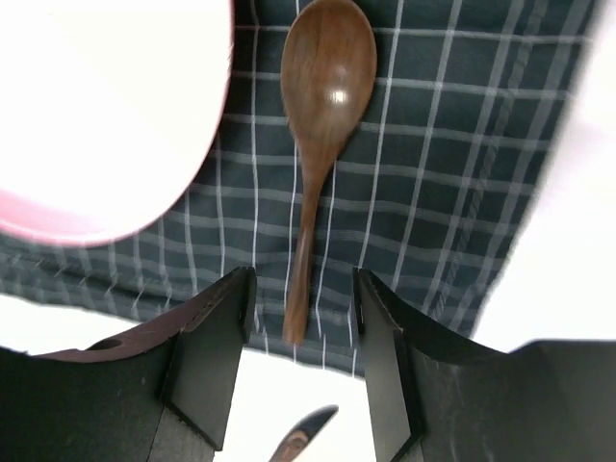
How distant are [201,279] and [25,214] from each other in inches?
3.55

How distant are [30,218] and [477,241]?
207mm

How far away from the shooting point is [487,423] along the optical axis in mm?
42

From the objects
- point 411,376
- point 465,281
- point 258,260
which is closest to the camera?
point 411,376

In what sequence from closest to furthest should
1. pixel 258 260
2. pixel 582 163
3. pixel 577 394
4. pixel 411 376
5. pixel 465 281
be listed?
pixel 577 394 < pixel 411 376 < pixel 582 163 < pixel 465 281 < pixel 258 260

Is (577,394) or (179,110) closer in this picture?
(577,394)

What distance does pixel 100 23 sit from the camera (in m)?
0.147

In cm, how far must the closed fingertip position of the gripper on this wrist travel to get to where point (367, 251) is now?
3.5

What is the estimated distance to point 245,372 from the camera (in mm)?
234

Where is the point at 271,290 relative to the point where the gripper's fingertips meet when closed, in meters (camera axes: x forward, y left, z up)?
(0.042, 0.017, -0.012)

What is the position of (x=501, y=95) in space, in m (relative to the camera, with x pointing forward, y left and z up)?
(0.126, -0.062, 0.045)

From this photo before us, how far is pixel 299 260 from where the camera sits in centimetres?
17.4

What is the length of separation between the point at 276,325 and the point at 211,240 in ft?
0.193

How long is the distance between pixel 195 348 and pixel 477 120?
116mm

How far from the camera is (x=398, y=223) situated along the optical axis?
0.158 metres

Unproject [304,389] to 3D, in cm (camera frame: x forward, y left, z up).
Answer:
(22.9, 0.7, -9.8)

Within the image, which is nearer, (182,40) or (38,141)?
(182,40)

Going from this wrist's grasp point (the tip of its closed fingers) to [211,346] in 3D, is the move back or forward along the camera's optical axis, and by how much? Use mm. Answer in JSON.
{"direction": "back", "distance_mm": 52}

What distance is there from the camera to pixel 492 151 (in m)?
0.135

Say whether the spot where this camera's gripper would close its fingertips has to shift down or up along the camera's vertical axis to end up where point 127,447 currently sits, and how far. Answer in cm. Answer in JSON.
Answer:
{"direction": "down", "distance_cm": 1.7}

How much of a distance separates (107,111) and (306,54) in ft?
0.307

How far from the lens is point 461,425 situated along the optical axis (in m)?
0.049

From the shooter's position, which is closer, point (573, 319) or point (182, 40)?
point (182, 40)

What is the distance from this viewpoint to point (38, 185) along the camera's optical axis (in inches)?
7.28

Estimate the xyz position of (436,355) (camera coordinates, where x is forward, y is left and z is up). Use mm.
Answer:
(64, -21, -22)

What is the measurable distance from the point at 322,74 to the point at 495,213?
3.24 inches

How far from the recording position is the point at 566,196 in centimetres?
14.4
